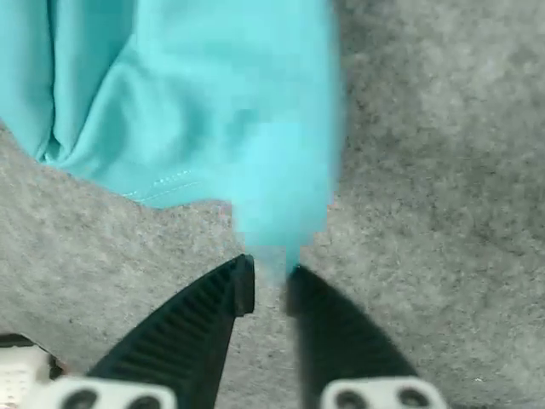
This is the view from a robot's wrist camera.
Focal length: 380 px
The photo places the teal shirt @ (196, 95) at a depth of 13.7 centimetres.
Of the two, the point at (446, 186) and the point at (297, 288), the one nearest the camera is the point at (297, 288).
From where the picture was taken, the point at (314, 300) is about 11.2 centimetres away.
